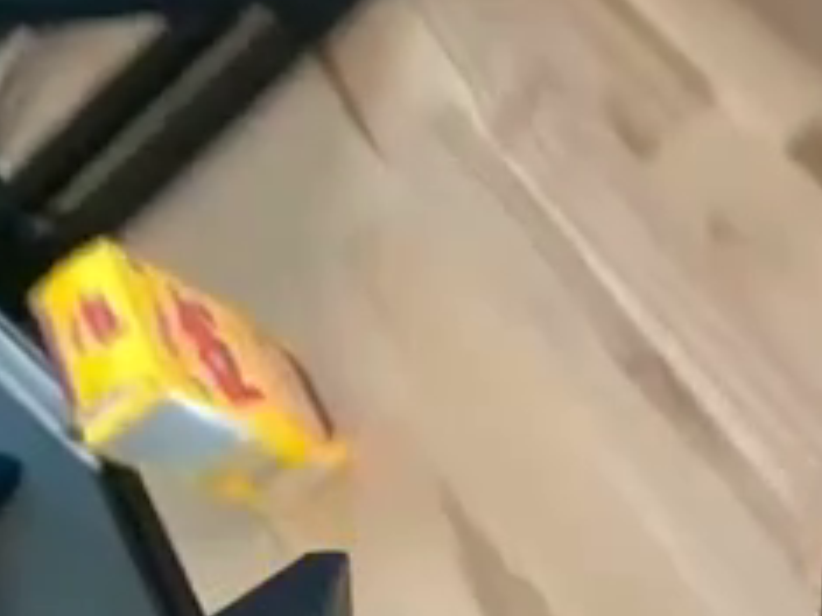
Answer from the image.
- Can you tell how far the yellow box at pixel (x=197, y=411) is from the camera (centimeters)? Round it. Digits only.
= 41
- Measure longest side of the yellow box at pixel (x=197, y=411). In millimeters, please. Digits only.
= 132
